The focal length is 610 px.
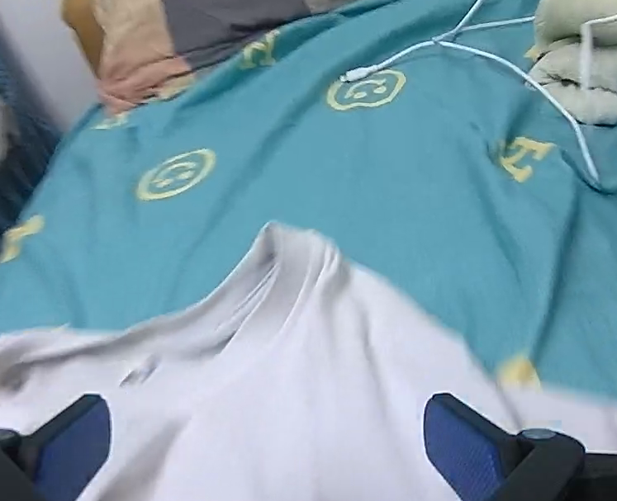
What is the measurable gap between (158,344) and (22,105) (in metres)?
0.90

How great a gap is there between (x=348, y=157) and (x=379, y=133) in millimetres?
34

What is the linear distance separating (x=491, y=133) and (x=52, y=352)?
330mm

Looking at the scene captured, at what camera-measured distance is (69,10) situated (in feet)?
2.83

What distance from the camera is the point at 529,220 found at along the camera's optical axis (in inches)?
13.17

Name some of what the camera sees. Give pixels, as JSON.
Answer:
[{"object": "white cable", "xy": [488, 26]}]

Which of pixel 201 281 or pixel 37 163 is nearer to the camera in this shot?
pixel 201 281

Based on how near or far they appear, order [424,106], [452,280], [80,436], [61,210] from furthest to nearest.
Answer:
1. [61,210]
2. [424,106]
3. [452,280]
4. [80,436]

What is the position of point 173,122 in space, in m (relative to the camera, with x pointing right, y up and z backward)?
(-0.139, 0.133, -0.615)

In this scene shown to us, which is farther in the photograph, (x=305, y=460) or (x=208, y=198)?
(x=208, y=198)

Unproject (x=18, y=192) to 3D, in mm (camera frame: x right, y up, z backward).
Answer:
(-474, 97, -929)

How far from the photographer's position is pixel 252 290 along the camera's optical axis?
0.34m

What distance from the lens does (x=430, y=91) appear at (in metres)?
0.49

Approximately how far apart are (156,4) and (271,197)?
415 millimetres

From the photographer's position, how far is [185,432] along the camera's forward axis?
25.7 cm

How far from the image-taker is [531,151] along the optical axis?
1.263ft

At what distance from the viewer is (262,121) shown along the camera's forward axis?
1.808 ft

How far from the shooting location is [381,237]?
37.6 centimetres
